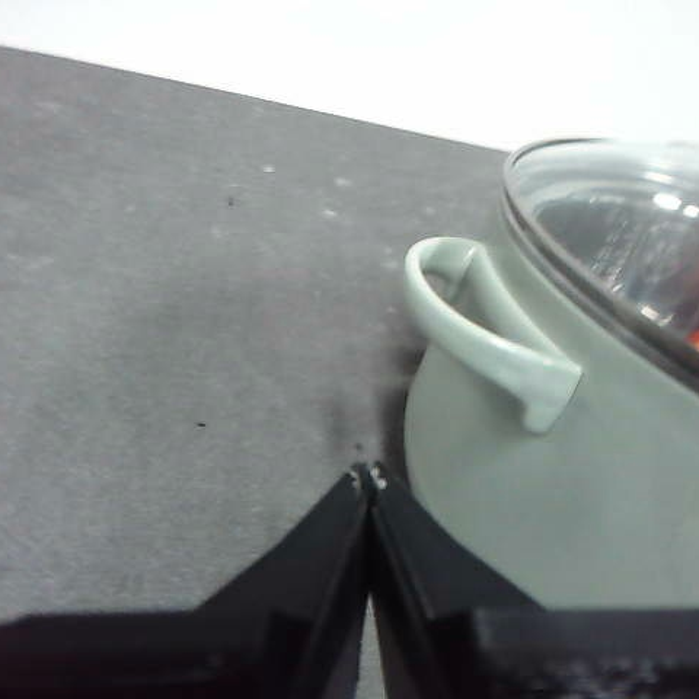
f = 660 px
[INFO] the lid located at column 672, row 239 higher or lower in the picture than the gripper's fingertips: higher
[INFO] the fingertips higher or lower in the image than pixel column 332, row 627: higher
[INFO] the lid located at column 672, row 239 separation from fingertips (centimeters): 24.8
